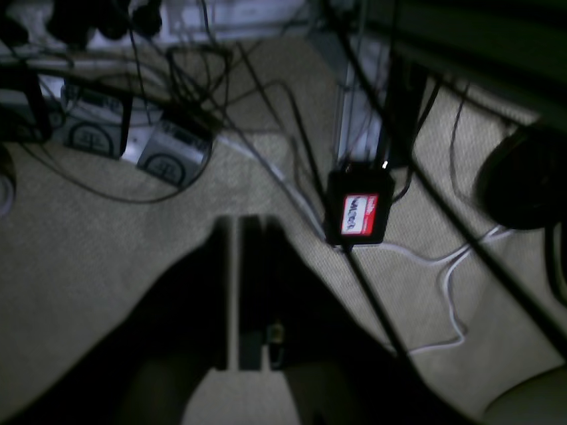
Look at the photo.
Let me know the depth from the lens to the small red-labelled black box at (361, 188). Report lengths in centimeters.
58.6 centimeters
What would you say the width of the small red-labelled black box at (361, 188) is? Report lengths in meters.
0.099 meters
